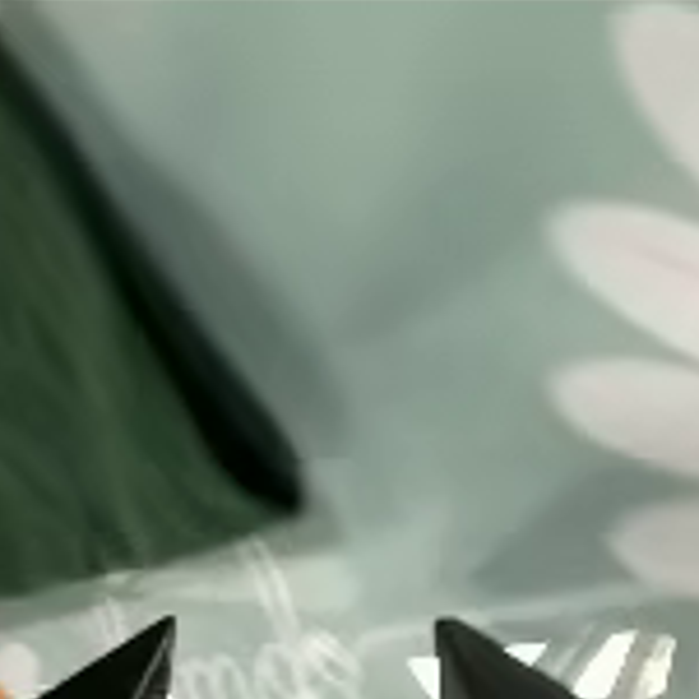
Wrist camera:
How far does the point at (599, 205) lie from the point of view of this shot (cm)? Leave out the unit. 12
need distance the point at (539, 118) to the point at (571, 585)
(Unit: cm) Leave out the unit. 7
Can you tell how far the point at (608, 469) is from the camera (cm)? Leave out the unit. 14
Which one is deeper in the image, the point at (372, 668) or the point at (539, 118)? point at (372, 668)
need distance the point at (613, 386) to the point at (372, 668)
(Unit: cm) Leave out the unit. 9
